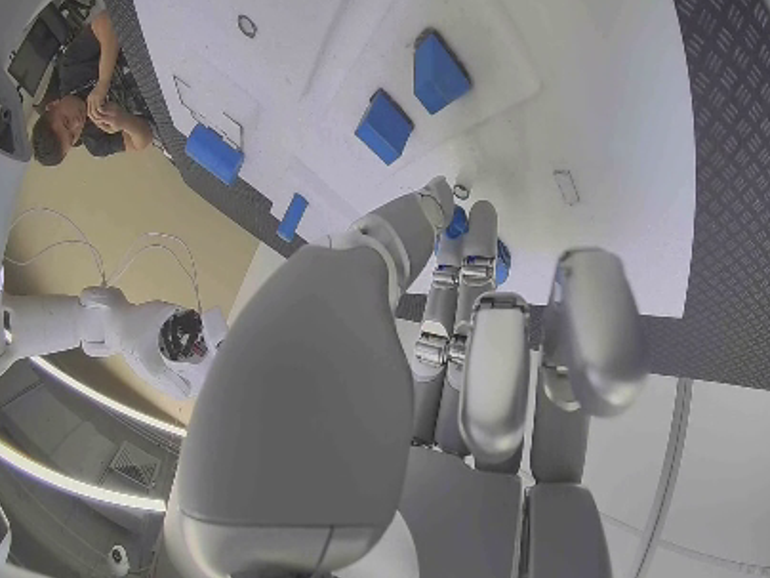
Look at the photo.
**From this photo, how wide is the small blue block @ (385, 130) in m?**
0.021

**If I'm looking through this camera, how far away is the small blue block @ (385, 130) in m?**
0.105

